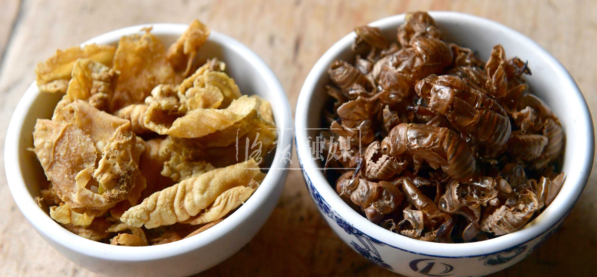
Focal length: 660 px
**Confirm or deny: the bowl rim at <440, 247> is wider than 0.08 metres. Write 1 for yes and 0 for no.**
1

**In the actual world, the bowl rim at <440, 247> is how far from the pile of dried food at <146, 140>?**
roughly 0.127 metres

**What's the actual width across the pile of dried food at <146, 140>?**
roughly 0.094 metres

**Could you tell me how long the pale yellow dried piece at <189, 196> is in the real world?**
roughly 0.055 metres

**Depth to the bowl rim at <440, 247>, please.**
roughly 0.230 metres

